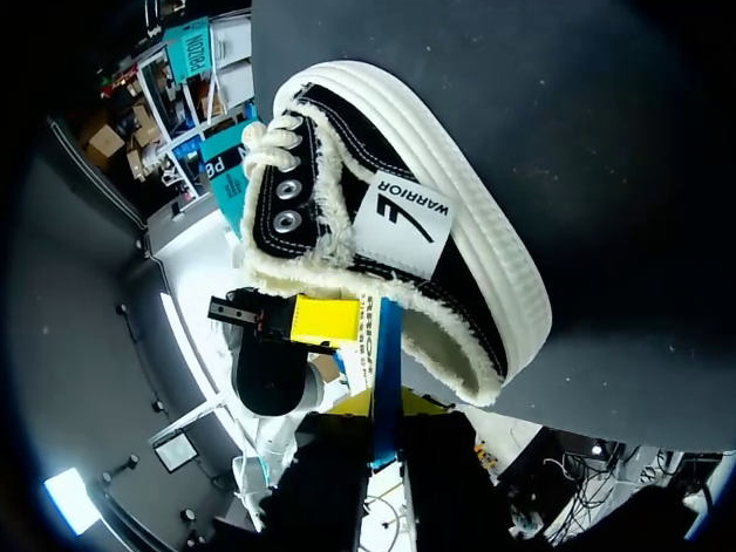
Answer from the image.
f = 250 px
[request] I'd like the distance from the camera to the point at (342, 410).
a: 6 centimetres
b: 8 centimetres
[reply] b
[request] I'd like the distance from the camera to the point at (218, 254).
a: 164 centimetres
b: 1046 centimetres
c: 565 centimetres
d: 305 centimetres
[reply] d
[request] I'd like the distance from the camera to the point at (509, 331).
a: 18 centimetres
b: 9 centimetres
[reply] b
[request] I'd like the distance from the camera to the point at (533, 176).
a: 8 centimetres
b: 14 centimetres
[reply] a
